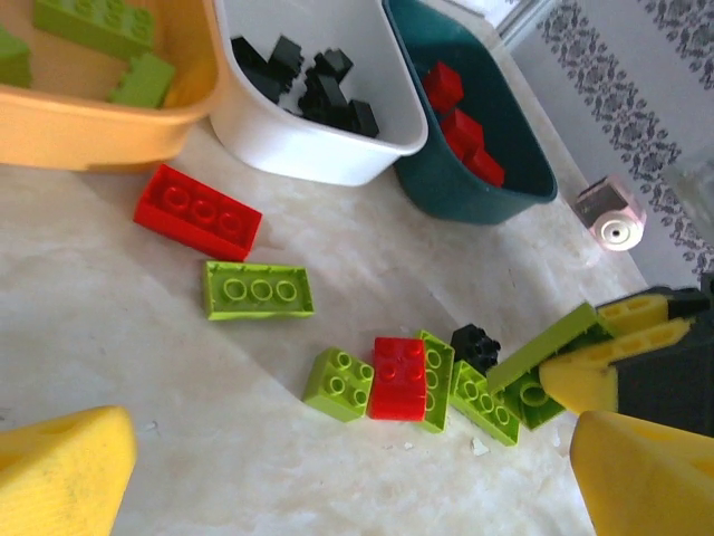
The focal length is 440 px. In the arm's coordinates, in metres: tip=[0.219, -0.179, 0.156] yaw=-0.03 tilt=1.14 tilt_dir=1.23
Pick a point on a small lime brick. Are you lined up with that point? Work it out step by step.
Small lime brick: pixel (340, 384)
Spot straight below the gripper: (171, 499)
Offset right in the image ≈ 0.072 m
Offset up in the image ≈ 0.060 m
Image right, in the arm's axes = (cos(yaw), sin(yaw)) = (cos(-0.03), sin(-0.03)) = (1.000, -0.030)
Image up, in the arm's axes = (-sin(yaw), cos(yaw)) = (0.030, 1.000)
Move = offset right × image right + offset up × image up = 0.072 × (1.000, -0.030) + 0.060 × (0.030, 1.000) = (0.074, 0.058) m
Goal = tip + move = (0.219, -0.179) + (0.074, 0.058) = (0.293, -0.121) m
Length of the move = √(0.074² + 0.058²) = 0.094 m
Lined up (within 0.02 m)? 0.094 ≥ 0.02, so no
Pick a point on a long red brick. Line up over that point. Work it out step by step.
Long red brick: pixel (196, 211)
Spot straight below the gripper: (171, 499)
Offset right in the image ≈ -0.024 m (measured in the arm's xy plane; from this camera angle, the point appears right of the landing spot)
Offset up in the image ≈ 0.142 m
Image right, in the arm's axes = (cos(yaw), sin(yaw)) = (cos(-0.03), sin(-0.03)) = (1.000, -0.030)
Image up, in the arm's axes = (-sin(yaw), cos(yaw)) = (0.030, 1.000)
Move = offset right × image right + offset up × image up = -0.024 × (1.000, -0.030) + 0.142 × (0.030, 1.000) = (-0.020, 0.143) m
Goal = tip + move = (0.219, -0.179) + (-0.020, 0.143) = (0.199, -0.036) m
Length of the move = √((-0.020)² + 0.143²) = 0.144 m
Lined up to begin with (within 0.02 m)? 0.144 ≥ 0.02, so no
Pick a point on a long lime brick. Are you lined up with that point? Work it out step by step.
Long lime brick: pixel (259, 292)
Spot straight below the gripper: (171, 499)
Offset right in the image ≈ 0.023 m
Offset up in the image ≈ 0.110 m
Image right, in the arm's axes = (cos(yaw), sin(yaw)) = (cos(-0.03), sin(-0.03)) = (1.000, -0.030)
Image up, in the arm's axes = (-sin(yaw), cos(yaw)) = (0.030, 1.000)
Move = offset right × image right + offset up × image up = 0.023 × (1.000, -0.030) + 0.110 × (0.030, 1.000) = (0.026, 0.109) m
Goal = tip + move = (0.219, -0.179) + (0.026, 0.109) = (0.245, -0.070) m
Length of the move = √(0.026² + 0.109²) = 0.112 m
Lined up (within 0.02 m)? 0.112 ≥ 0.02, so no
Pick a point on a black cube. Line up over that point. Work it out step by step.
Black cube: pixel (474, 344)
Spot straight below the gripper: (171, 499)
Offset right in the image ≈ 0.187 m
Offset up in the image ≈ 0.113 m
Image right, in the arm's axes = (cos(yaw), sin(yaw)) = (cos(-0.03), sin(-0.03)) = (1.000, -0.030)
Image up, in the arm's axes = (-sin(yaw), cos(yaw)) = (0.030, 1.000)
Move = offset right × image right + offset up × image up = 0.187 × (1.000, -0.030) + 0.113 × (0.030, 1.000) = (0.190, 0.107) m
Goal = tip + move = (0.219, -0.179) + (0.190, 0.107) = (0.409, -0.072) m
Length of the move = √(0.190² + 0.107²) = 0.218 m
Lined up to begin with (within 0.02 m)? 0.218 ≥ 0.02, so no
